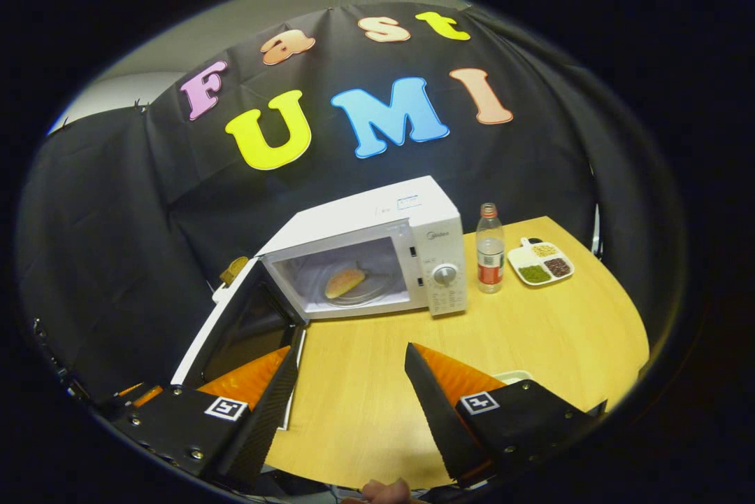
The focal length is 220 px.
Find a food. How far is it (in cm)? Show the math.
Pixel: (344, 281)
Edge pixels: (324, 292), (362, 271)
Apparent span = √((362 − 324)² + (292 − 271)²) = 43 px
Actual span ≈ 12.0 cm
Depth = focal length × actual span ÷ apparent span = 220 × 12.0 ÷ 43 = 61.4 cm
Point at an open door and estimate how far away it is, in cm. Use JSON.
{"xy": [242, 329], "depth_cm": 32.2}
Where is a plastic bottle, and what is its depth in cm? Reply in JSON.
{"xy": [490, 248], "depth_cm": 37.1}
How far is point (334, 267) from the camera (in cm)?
66.6
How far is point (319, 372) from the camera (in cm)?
40.9
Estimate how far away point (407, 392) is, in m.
0.306
